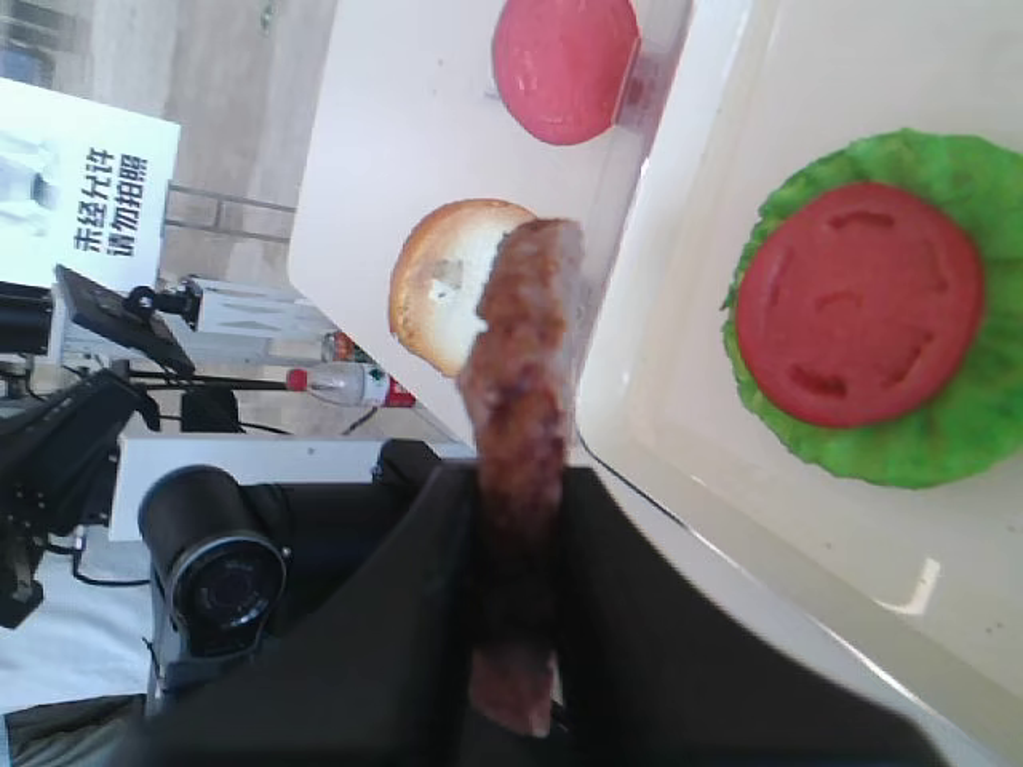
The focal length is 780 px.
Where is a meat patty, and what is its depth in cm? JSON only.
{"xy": [517, 374], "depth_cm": 10.8}
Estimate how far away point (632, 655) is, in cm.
6.9
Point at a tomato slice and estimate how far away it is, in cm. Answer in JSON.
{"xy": [860, 304], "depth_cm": 26.2}
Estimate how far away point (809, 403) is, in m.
0.27
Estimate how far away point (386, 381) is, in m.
1.19
